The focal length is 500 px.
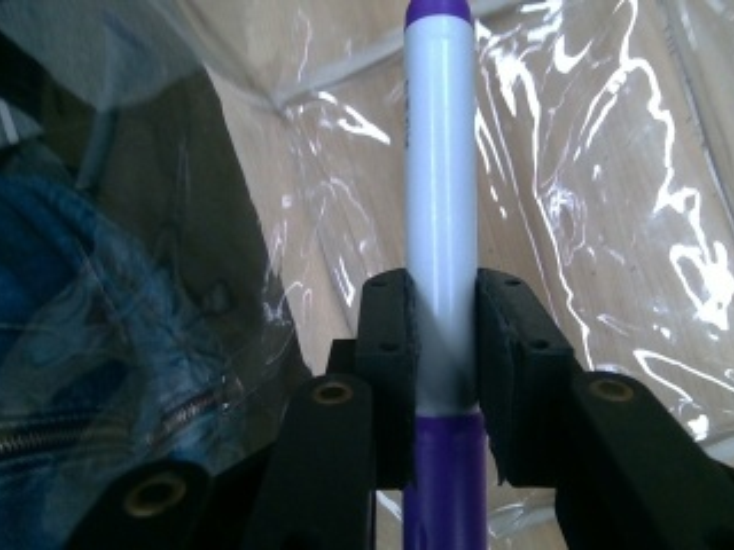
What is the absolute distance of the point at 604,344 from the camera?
238 mm

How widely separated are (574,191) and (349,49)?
0.131 metres

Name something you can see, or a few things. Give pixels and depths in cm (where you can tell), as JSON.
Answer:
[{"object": "white marker", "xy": [441, 195], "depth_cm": 11.3}, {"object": "denim sleeve", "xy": [26, 344]}]

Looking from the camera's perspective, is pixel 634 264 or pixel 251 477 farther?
pixel 634 264

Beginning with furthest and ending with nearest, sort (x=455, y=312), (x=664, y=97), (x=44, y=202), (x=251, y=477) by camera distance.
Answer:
(x=44, y=202), (x=664, y=97), (x=455, y=312), (x=251, y=477)

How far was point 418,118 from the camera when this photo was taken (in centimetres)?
12.1

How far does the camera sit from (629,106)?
23.2cm

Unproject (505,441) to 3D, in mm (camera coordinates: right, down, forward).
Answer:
(23, 28, 81)

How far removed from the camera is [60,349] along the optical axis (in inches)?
10.51

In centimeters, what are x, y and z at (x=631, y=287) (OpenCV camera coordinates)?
(12.9, 0.6, 23.5)

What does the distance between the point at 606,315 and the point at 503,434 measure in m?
0.182

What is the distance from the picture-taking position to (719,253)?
0.229 m

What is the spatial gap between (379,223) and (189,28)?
138mm

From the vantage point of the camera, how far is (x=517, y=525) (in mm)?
246

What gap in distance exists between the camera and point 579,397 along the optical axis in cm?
7.0

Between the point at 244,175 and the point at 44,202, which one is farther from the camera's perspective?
the point at 44,202

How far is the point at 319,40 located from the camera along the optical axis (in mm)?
249
